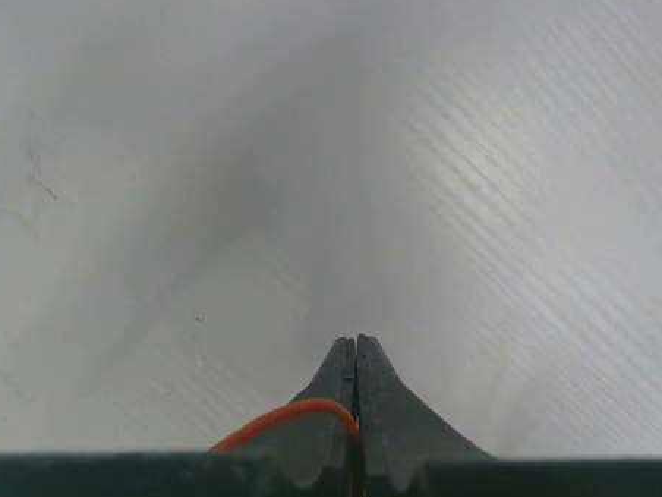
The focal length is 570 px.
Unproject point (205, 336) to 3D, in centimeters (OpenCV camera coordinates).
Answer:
(-4.3, 3.1, 19.9)

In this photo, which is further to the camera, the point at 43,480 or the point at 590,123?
the point at 590,123

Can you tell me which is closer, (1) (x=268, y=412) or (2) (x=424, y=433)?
(2) (x=424, y=433)

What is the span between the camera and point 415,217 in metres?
0.184

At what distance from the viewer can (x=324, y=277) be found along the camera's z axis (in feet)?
0.626

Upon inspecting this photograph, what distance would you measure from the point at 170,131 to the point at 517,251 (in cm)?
11.8

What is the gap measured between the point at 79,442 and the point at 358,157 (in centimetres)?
14.7

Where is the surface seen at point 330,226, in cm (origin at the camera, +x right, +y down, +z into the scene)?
(0.0, -0.7, 18.7)

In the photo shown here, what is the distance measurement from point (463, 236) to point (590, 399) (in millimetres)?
73

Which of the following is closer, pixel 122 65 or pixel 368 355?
pixel 368 355

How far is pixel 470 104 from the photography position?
0.175m

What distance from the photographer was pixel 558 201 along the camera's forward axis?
7.00 inches

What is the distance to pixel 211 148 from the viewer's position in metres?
0.187

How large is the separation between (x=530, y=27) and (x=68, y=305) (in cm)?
17.7

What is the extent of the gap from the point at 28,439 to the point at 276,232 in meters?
0.125

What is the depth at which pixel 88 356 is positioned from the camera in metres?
0.206

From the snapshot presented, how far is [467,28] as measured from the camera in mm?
171

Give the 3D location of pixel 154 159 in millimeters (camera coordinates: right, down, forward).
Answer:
(-57, -29, 189)

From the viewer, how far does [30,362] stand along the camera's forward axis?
20.8 centimetres

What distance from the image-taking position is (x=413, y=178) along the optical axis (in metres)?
0.181

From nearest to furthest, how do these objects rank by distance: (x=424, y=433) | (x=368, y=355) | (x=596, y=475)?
(x=596, y=475), (x=424, y=433), (x=368, y=355)

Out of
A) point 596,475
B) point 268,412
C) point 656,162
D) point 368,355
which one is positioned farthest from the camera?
point 268,412

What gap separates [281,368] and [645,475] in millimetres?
174
